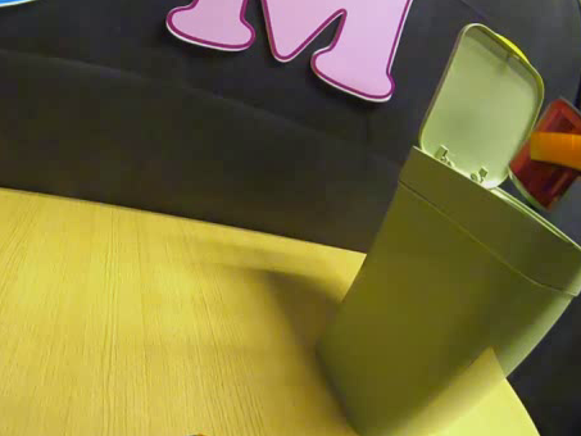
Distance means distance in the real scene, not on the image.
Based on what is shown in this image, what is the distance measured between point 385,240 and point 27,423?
1.225 ft

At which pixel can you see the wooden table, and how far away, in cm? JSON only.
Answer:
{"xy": [30, 328], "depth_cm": 30.4}

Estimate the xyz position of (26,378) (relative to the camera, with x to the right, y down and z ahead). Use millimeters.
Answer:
(-199, 148, 251)

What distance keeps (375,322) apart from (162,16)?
451 mm

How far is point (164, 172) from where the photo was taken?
56.9cm

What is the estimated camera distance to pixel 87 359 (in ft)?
1.008

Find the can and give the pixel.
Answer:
(566, 118)

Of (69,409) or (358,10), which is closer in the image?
(69,409)

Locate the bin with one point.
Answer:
(445, 316)

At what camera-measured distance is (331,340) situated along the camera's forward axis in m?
0.463

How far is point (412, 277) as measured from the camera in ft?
1.210

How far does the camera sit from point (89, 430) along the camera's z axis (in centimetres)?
24.0

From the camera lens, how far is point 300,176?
65.9 centimetres

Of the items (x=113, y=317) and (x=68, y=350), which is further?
(x=113, y=317)

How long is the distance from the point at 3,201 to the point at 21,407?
403 mm

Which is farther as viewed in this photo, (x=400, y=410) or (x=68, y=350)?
(x=400, y=410)

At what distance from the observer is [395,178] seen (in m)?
0.662

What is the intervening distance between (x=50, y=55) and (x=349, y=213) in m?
0.520

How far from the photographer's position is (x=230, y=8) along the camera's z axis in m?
0.462

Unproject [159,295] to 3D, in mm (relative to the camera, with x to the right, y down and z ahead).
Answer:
(-151, 104, 455)
